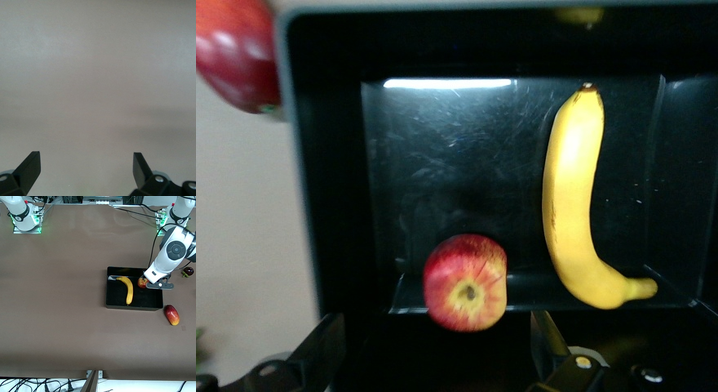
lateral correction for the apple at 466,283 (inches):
right 0.6
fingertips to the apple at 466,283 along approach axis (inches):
2.3
